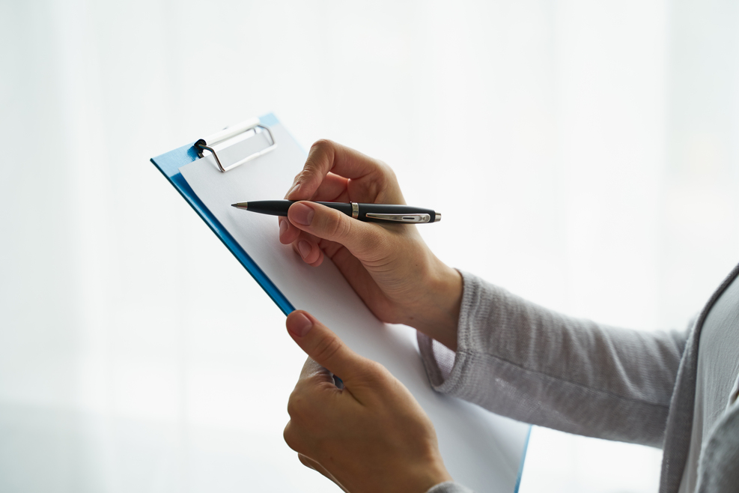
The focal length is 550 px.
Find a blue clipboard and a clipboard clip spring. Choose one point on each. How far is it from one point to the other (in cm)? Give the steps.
Blue clipboard: pixel (234, 248), depth ≈ 30.1 cm
Clipboard clip spring: pixel (232, 135), depth ≈ 37.1 cm
Difference in the image plane ≈ 7.8 cm
Depth difference = 37.1 − 30.1 = 7.0 cm
Total distance = √(difference in the image plane² + depth difference²) = √(7.8² + 7.0²) = 10.5 cm
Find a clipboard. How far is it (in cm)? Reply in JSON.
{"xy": [349, 318], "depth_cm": 37.0}
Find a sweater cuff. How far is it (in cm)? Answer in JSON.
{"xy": [443, 356], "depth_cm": 42.3}
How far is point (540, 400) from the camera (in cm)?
40.8
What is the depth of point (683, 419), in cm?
35.7
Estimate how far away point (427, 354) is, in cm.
42.4
